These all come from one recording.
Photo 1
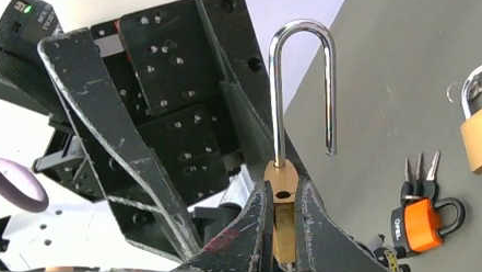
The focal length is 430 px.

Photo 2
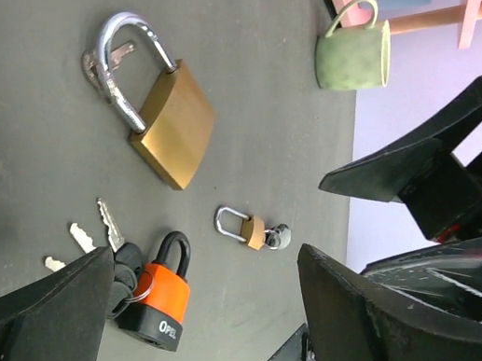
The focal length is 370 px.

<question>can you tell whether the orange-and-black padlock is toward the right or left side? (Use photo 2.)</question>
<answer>left</answer>
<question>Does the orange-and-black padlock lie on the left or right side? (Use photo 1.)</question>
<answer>right</answer>
